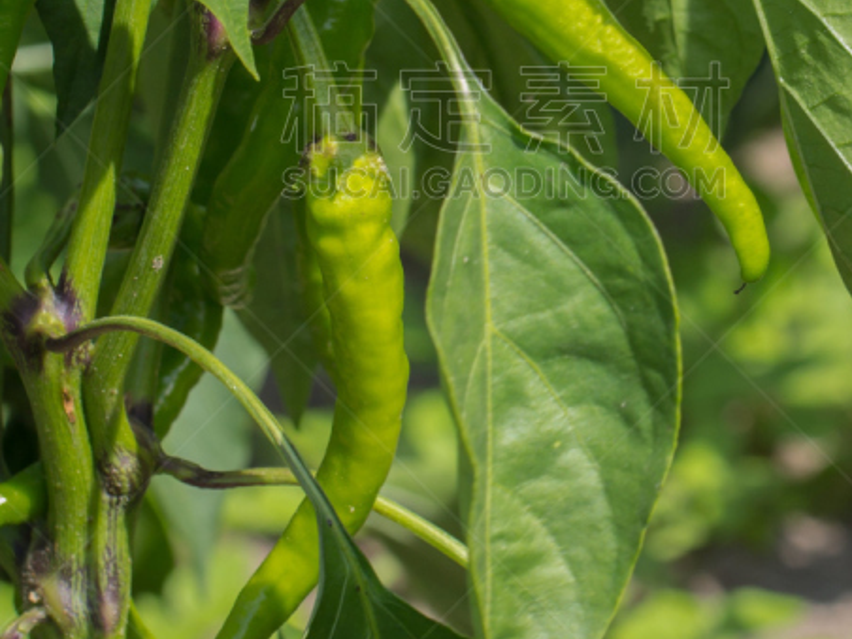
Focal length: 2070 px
Between the thick green stem at <157, 229> and the green leaf at <547, 411>, the distance is 87 mm.
The camera is separated from the green leaf at <547, 411> by 331 mm.
From the lens, the thick green stem at <157, 229> is about 376 mm away.
